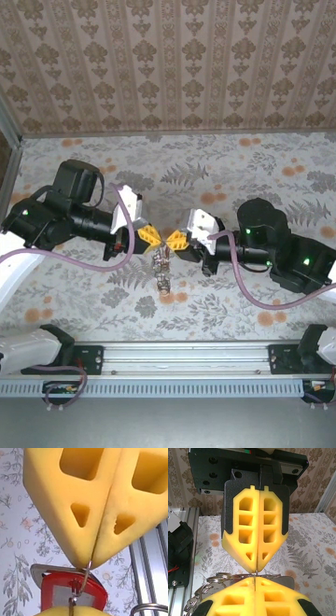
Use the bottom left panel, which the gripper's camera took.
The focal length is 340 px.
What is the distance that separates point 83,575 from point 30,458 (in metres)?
0.04

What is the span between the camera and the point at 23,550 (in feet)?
1.52

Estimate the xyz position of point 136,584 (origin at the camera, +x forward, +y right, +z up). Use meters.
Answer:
(0.456, 0.068, -0.067)

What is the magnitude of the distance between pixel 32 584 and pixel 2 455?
0.766 feet

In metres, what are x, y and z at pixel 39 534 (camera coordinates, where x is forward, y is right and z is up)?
(0.480, -0.062, -0.003)

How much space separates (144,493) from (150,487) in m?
0.01

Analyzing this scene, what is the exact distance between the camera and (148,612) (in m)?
0.44

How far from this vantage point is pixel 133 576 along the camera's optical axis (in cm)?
46.0

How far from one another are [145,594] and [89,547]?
1.226ft

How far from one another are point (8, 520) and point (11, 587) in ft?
0.34

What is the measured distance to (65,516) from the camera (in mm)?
88

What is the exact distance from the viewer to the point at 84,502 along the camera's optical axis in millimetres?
88

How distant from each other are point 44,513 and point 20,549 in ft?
1.24

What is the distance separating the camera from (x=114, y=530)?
9.3 centimetres

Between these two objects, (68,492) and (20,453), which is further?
(20,453)

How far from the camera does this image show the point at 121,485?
0.09m

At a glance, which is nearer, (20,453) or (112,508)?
(112,508)

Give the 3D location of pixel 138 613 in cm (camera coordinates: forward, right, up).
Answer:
(43.5, 6.7, -10.0)

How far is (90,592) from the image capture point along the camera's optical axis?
104 millimetres

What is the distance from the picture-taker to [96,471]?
88 mm
